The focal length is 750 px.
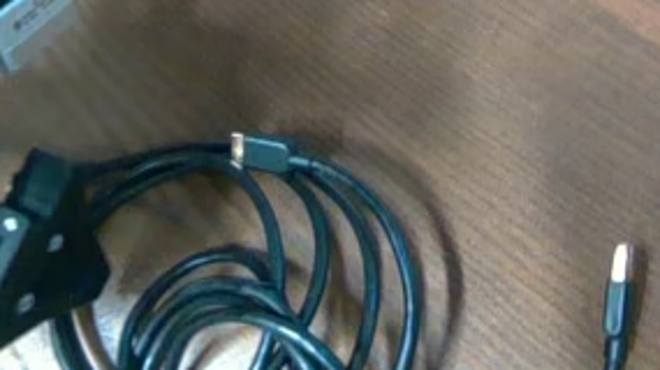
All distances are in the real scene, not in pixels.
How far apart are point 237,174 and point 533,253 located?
121 mm

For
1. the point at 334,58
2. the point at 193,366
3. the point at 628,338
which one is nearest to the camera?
the point at 628,338

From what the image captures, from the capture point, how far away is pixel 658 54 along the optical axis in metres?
0.311

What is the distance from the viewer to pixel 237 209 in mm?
318

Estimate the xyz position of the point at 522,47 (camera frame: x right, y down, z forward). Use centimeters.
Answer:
(8.0, -5.8, 32.1)

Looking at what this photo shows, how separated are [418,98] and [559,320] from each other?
104 millimetres

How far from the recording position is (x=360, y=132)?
0.320 meters

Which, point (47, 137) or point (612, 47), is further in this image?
point (47, 137)

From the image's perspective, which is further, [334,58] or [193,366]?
[334,58]

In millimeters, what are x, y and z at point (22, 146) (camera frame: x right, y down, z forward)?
(-145, -18, 343)

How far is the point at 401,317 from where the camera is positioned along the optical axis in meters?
0.296

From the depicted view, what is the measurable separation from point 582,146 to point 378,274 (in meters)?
0.096

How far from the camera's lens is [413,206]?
30.8 cm

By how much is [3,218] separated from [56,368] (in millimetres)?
109

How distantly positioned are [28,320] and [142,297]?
66 mm

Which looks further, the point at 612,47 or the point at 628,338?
the point at 612,47

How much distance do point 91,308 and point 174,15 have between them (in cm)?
14.2

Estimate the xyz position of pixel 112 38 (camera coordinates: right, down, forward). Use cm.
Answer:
(-10.5, -7.1, 35.3)

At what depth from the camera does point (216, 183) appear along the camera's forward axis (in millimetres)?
323

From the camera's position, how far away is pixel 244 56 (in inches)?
13.36

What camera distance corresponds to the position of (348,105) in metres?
0.325

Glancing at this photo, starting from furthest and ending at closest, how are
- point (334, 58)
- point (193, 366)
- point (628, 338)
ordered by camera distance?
1. point (334, 58)
2. point (193, 366)
3. point (628, 338)

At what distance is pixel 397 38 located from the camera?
1.086 ft
